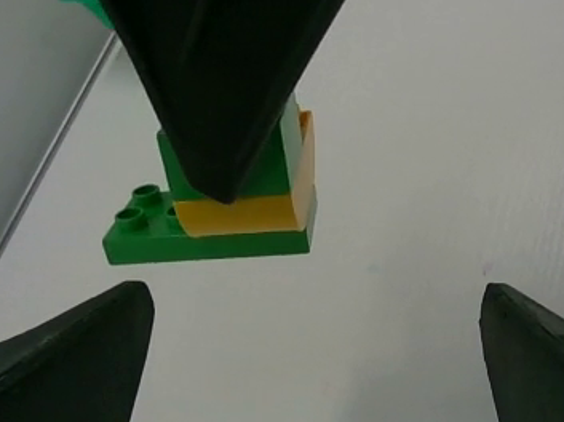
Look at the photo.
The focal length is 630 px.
Operator: Does moving the green lego near (146, 235) to the image centre require increasing its x-coordinate?
1. yes 2. no
Robot: 1.
Operator: If the green brick near (270, 179) is handed over to where the green lego near (146, 235) sits, which way does it travel in the image, left or right?
1. left 2. right
Robot: 1.
